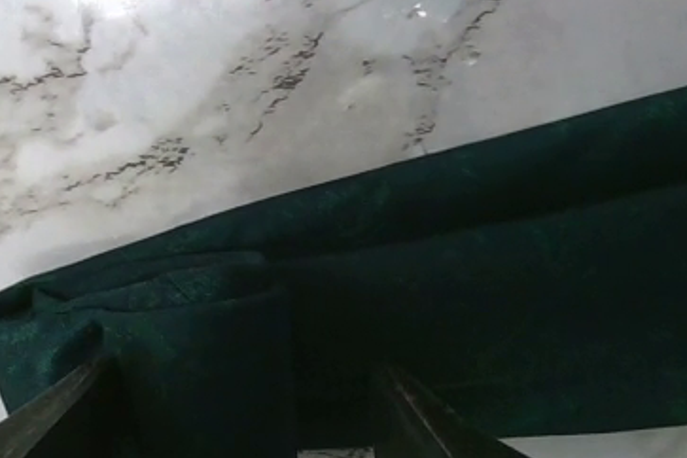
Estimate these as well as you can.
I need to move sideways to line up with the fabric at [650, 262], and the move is 0.071 meters to the right.
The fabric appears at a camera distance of 0.125 meters.
